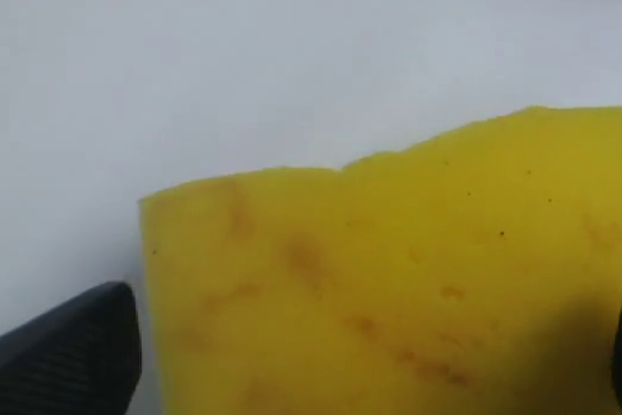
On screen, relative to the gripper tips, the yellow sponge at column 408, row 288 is higher.
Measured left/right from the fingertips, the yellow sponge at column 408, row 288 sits 0.7 cm right.
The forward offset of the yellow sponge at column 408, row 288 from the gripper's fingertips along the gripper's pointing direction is 1.2 cm.
